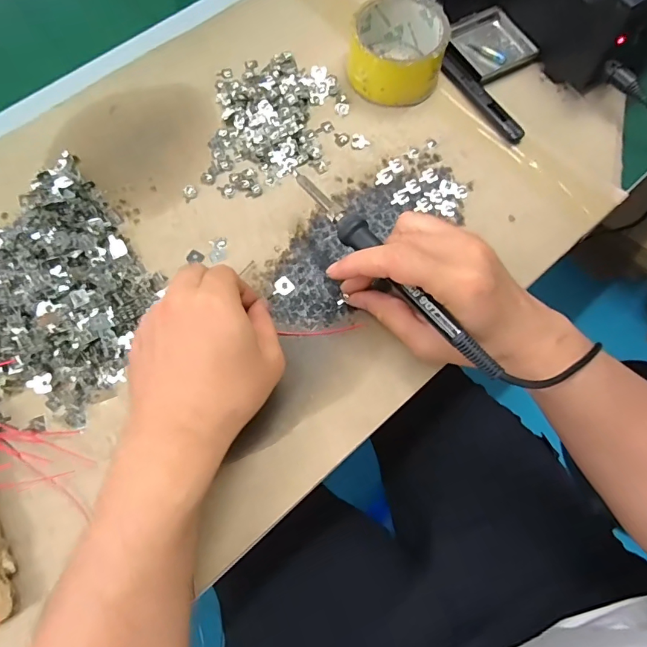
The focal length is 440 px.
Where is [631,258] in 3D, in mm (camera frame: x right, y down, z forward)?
(724, -154, 1053)

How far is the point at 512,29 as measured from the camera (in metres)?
0.43

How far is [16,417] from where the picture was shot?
31.8 centimetres

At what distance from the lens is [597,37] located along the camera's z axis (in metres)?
0.37

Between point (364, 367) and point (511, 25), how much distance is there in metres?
0.38

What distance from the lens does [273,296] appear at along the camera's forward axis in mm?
349

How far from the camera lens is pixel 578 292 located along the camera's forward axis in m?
1.15

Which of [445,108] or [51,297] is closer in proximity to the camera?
[51,297]

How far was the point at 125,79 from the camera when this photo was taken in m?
0.42

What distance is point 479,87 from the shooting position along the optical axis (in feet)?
1.33

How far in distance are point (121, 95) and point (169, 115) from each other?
5.8cm

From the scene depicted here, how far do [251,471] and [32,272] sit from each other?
0.713 ft

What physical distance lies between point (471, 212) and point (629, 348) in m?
1.08

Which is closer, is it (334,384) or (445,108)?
(334,384)

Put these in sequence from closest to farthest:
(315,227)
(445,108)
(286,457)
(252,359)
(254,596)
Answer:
(252,359) → (286,457) → (315,227) → (445,108) → (254,596)

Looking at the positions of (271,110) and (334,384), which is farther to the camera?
(271,110)

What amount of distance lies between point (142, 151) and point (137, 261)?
4.41 inches

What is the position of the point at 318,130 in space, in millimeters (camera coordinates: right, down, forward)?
(-5, -178, 398)

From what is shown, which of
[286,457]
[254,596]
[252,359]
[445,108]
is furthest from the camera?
[254,596]

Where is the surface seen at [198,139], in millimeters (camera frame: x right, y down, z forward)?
(-114, -168, 392)

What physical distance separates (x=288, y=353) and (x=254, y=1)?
0.38 m

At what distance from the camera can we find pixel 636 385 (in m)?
0.33

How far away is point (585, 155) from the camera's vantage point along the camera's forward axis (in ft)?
1.32
